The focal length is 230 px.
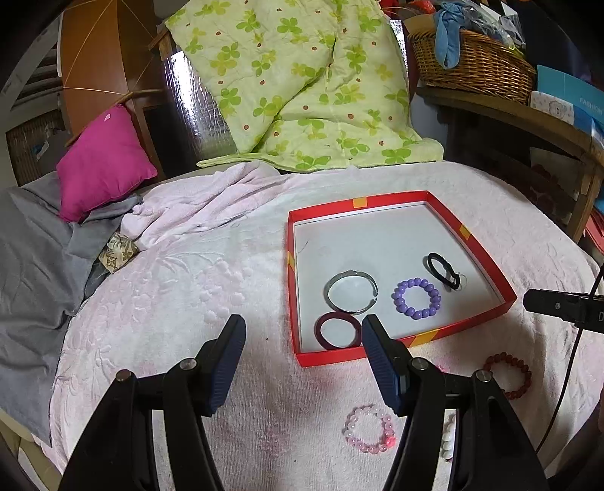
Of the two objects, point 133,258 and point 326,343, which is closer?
point 326,343

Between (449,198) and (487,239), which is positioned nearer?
(487,239)

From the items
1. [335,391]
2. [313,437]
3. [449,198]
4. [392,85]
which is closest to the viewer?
[313,437]

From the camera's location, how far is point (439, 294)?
24.3 centimetres

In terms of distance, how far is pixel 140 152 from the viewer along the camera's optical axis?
0.565m

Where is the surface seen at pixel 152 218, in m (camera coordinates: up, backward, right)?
(0.107, -0.510, -0.390)

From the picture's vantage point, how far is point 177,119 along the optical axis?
2.531 ft

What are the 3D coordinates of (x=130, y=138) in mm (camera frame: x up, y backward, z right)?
(403, -532, -569)

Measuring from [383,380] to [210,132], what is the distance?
1.051m

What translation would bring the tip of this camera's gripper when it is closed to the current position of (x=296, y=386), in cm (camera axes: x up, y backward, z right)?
(-9.1, -7.5, -0.5)

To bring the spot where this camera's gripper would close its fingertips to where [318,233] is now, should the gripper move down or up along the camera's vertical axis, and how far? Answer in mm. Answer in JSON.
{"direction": "up", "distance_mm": 77}

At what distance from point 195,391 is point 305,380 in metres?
0.169

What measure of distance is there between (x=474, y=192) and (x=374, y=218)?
30.6cm

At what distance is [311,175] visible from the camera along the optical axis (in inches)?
23.63

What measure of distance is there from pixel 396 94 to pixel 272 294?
2.932 ft

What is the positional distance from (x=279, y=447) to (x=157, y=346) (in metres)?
0.209

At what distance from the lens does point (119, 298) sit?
0.355 metres

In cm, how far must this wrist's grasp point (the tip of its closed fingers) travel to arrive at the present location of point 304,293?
15.8

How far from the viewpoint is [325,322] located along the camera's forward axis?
0.820 feet

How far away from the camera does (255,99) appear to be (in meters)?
0.687

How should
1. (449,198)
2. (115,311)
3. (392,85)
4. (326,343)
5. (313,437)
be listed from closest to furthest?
(313,437) < (326,343) < (115,311) < (449,198) < (392,85)

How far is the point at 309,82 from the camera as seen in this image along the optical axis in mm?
684

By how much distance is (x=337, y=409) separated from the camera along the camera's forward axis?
18.1 centimetres

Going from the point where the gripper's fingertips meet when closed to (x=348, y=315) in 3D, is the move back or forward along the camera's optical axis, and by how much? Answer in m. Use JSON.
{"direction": "forward", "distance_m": 0.115}

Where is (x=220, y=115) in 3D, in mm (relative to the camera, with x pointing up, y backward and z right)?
(592, -778, -336)

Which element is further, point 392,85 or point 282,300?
point 392,85

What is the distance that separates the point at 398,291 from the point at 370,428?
15.6 centimetres
